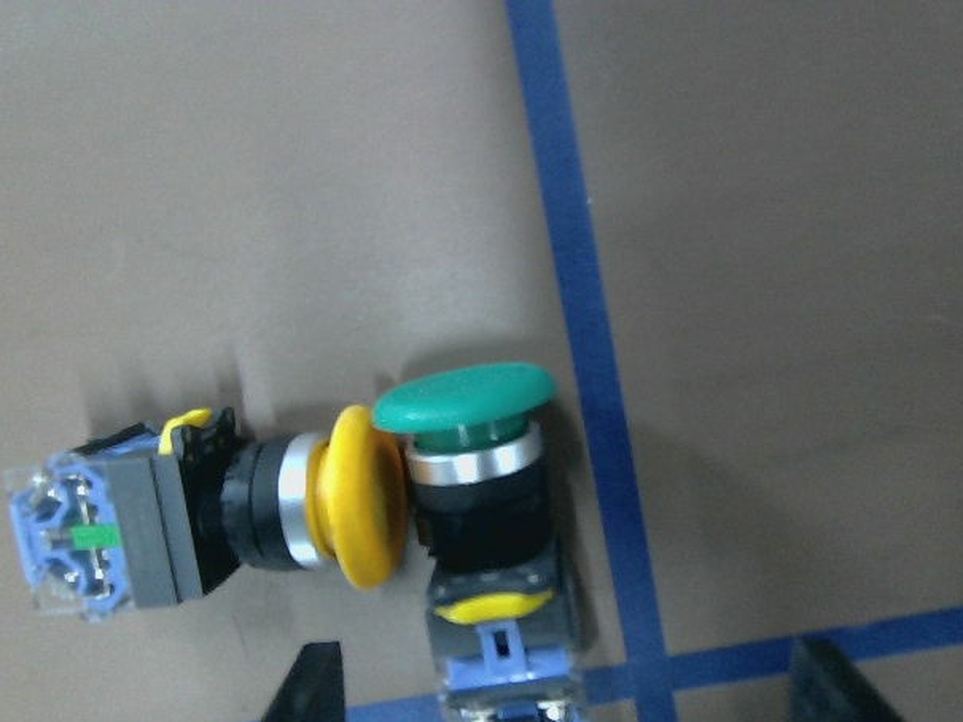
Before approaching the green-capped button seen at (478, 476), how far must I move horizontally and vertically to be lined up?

left by 0.019 metres, then up by 0.040 metres

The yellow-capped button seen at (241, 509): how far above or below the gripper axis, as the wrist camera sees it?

up by 0.032 metres

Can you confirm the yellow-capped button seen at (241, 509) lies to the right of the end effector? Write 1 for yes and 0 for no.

0

